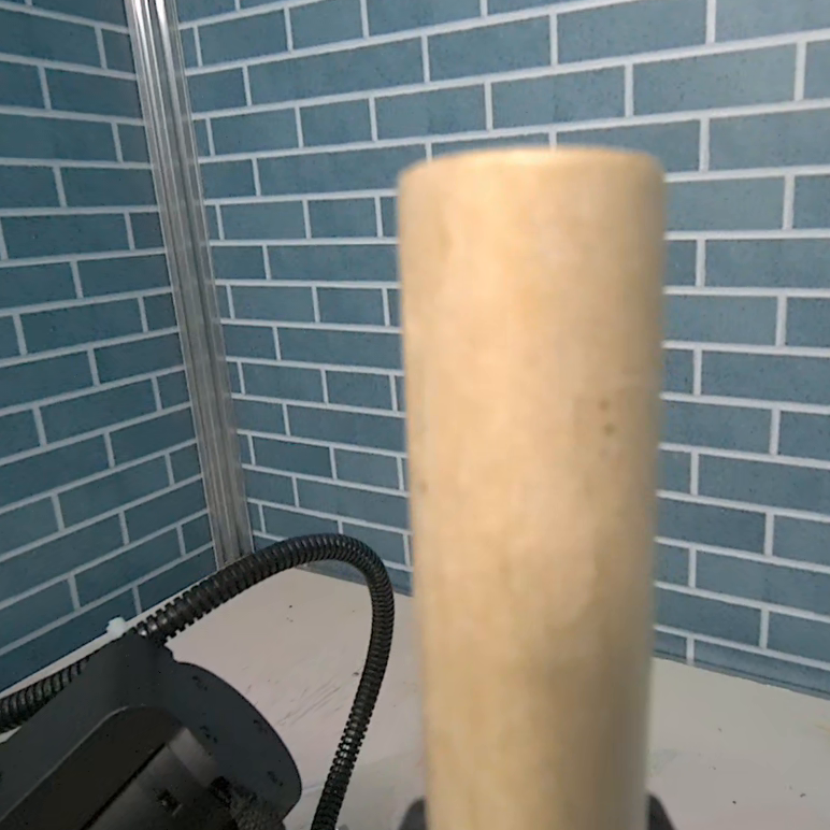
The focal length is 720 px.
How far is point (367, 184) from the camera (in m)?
0.699
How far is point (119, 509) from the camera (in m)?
0.775
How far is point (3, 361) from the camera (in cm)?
66.5
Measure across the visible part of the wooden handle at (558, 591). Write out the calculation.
Actual size: about 2.0 cm
Edges: (416, 591), (652, 591)
Size in pixels = 652 - 416 = 236 px
